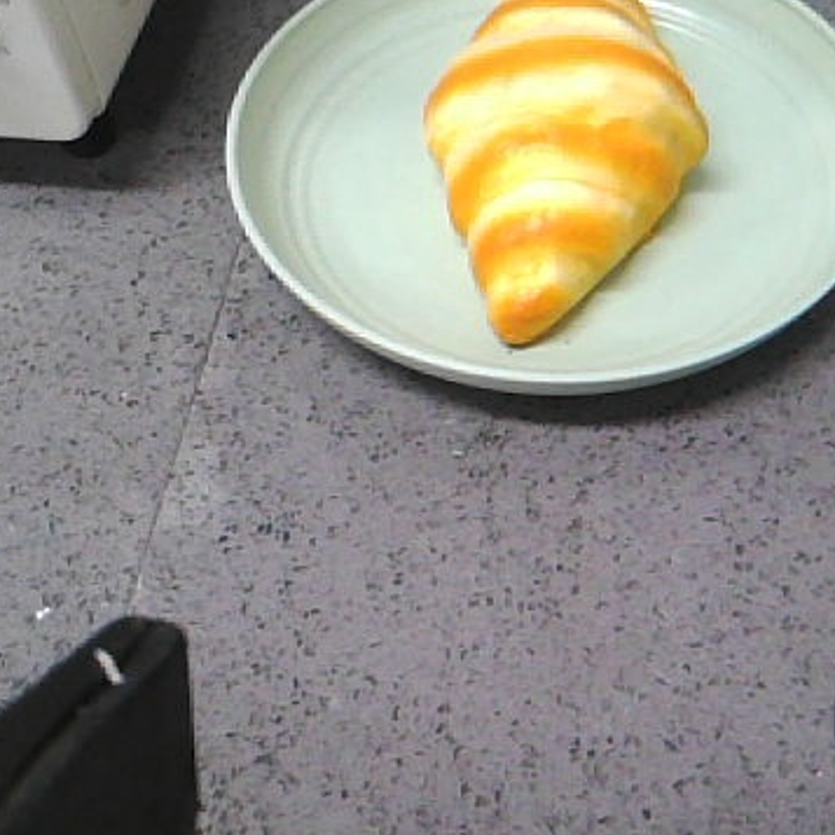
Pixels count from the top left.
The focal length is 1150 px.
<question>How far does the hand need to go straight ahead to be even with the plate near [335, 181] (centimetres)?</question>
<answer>26.5 cm</answer>
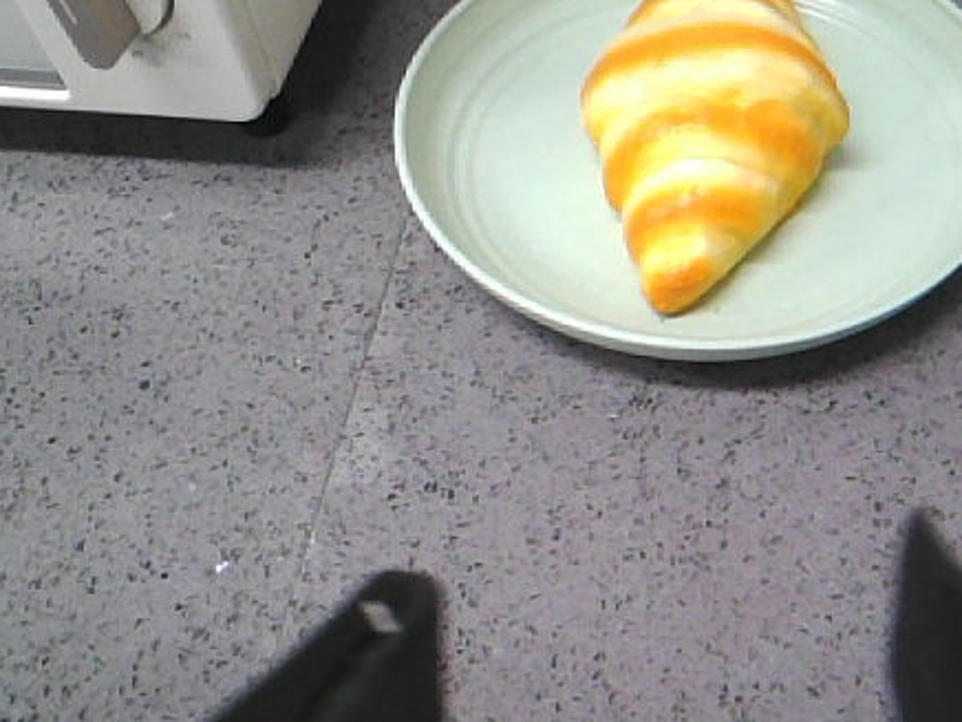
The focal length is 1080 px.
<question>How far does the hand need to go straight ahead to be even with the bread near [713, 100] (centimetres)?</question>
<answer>22.8 cm</answer>
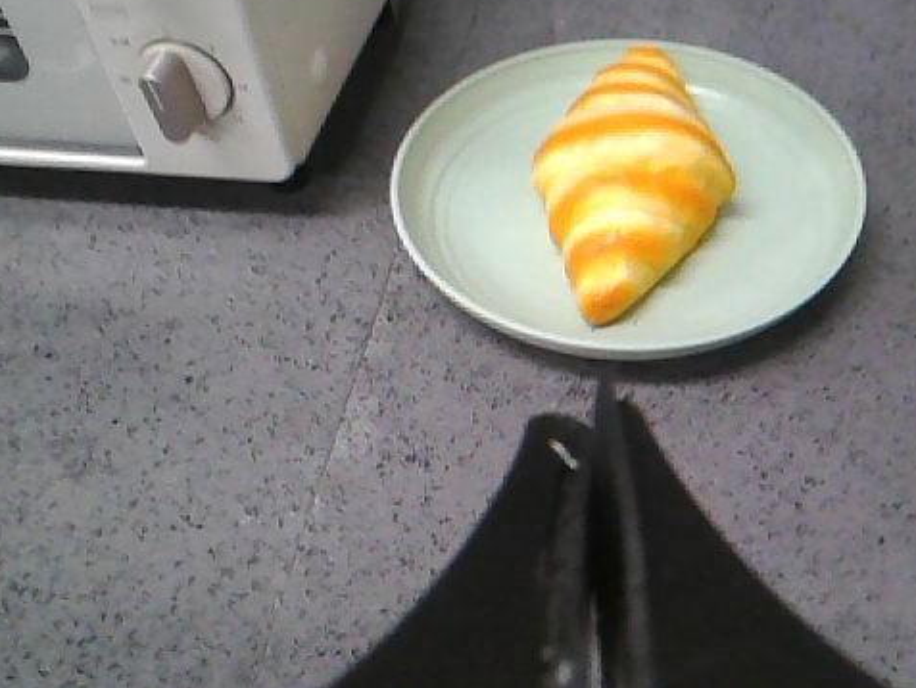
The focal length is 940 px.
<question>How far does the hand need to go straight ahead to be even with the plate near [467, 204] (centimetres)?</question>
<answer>29.3 cm</answer>
